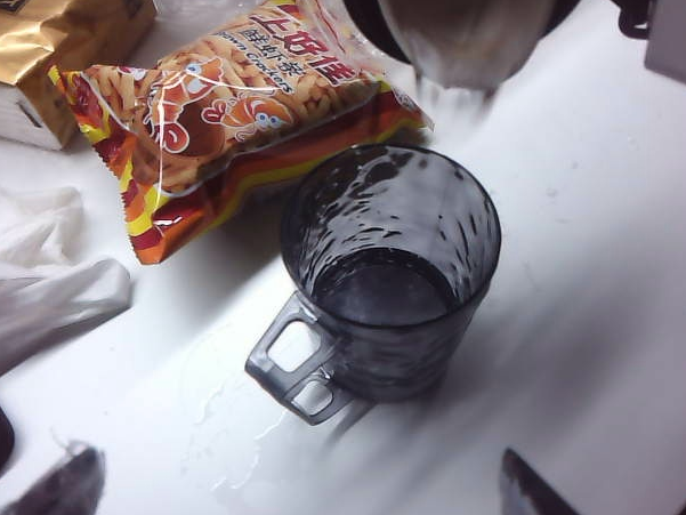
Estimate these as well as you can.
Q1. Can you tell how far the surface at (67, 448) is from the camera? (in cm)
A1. About 24.0 centimetres.

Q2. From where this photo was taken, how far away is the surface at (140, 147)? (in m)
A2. About 0.252 metres.

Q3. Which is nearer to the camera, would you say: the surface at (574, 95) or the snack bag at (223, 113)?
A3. The snack bag at (223, 113).

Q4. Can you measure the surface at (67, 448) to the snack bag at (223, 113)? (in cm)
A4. About 17.2 centimetres.

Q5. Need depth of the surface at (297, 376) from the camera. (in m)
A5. About 0.167 metres.

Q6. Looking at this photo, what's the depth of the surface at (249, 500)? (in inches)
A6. About 8.9 inches.

